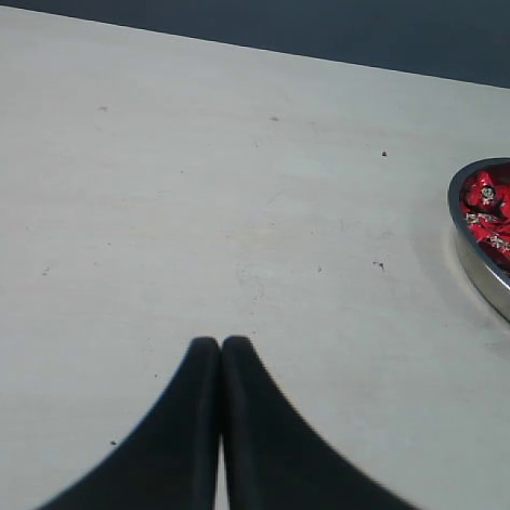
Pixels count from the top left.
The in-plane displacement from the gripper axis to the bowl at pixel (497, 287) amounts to 19.5 centimetres to the right and 9.2 centimetres down.
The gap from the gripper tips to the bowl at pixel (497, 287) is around 31.9 centimetres.
